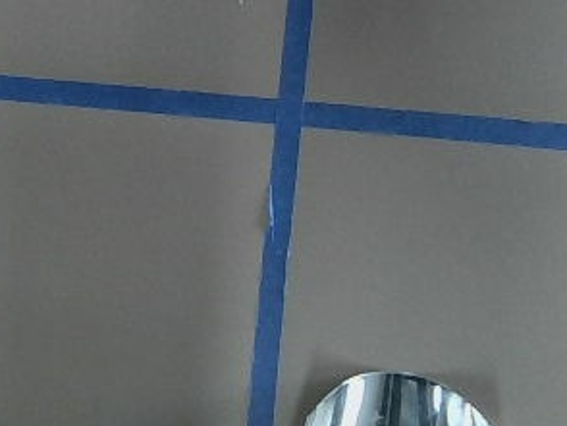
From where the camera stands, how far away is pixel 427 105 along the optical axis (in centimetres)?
34.8

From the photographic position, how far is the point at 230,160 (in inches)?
13.81

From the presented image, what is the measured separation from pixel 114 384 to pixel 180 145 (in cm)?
9.8

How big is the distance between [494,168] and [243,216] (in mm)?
99

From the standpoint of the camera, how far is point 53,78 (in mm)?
350

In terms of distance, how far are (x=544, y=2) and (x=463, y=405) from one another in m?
0.156

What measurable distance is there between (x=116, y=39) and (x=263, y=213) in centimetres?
9.1

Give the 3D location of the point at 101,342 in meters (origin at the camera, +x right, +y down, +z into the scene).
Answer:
(-0.072, 0.051, 0.356)

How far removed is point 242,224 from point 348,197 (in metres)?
0.043

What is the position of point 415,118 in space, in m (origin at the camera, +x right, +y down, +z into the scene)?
(0.051, -0.037, 0.348)

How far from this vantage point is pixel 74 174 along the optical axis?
1.154ft

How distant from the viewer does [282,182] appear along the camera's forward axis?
351mm

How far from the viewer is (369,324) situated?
0.354m

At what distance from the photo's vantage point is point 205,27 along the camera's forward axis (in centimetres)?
34.7

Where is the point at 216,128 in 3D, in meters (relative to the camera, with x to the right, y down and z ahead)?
(-0.026, -0.033, 0.350)

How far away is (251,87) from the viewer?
0.349 m

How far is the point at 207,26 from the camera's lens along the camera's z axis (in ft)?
1.139

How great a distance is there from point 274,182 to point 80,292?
3.50 inches
